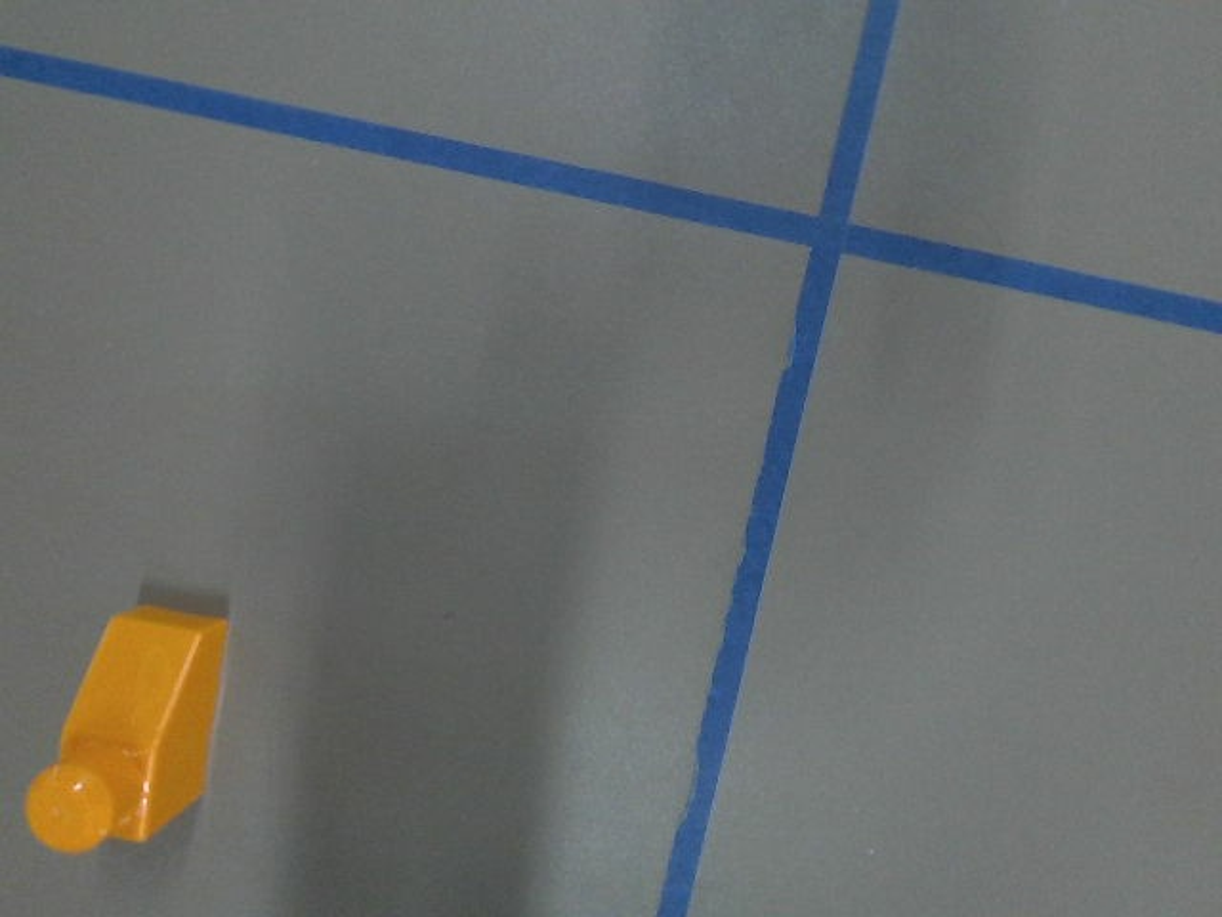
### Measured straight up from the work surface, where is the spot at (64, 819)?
5.5 cm

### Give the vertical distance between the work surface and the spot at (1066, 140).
0.0 cm

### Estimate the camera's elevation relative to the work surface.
30.0 cm

